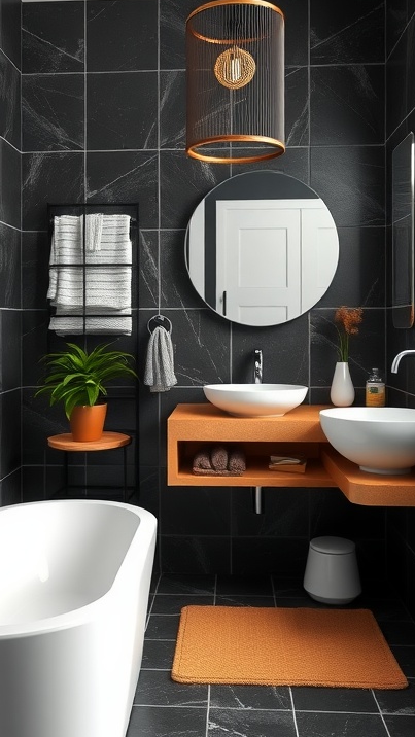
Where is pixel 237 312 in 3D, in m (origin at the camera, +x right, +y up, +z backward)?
(0.14, 0.27, -3.59)

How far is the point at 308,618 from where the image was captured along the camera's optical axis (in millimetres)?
3141

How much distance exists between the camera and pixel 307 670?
2.68 metres

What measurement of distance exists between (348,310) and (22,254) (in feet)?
5.38

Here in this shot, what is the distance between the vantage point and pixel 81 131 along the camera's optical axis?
3.61 metres

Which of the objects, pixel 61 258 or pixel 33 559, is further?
pixel 61 258

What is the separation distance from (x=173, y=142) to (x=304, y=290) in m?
0.97

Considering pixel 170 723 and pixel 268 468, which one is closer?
pixel 170 723

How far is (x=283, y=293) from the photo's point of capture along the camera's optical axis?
141 inches

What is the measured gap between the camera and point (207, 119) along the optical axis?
2.69m

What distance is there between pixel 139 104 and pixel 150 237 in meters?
0.66

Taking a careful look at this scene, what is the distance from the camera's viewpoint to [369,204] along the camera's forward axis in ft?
11.7

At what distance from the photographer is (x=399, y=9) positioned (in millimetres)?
3239

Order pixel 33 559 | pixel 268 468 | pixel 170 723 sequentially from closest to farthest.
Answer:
pixel 170 723
pixel 33 559
pixel 268 468

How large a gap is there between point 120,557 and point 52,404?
92 cm

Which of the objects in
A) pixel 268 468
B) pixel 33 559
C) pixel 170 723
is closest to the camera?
pixel 170 723

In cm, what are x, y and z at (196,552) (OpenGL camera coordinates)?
(-6, -91, -371)

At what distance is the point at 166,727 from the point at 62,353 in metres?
1.87

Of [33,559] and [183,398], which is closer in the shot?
[33,559]

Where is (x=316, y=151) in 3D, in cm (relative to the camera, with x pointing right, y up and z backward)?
(53, 106, -357)

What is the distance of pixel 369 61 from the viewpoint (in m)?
3.54

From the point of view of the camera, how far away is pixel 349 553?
130 inches

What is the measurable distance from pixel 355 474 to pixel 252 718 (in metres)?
0.90
